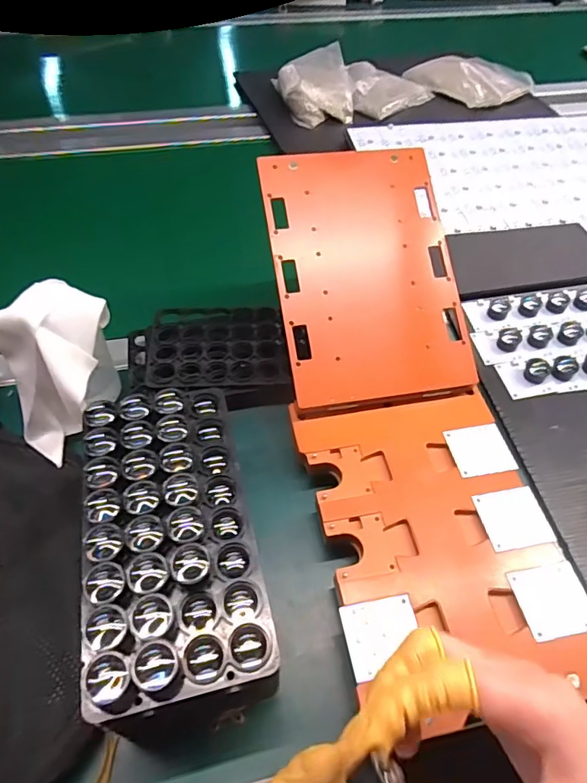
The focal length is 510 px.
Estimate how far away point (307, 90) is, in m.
0.817
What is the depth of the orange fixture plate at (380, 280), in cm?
45.5
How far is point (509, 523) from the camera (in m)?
0.379
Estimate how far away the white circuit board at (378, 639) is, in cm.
32.8
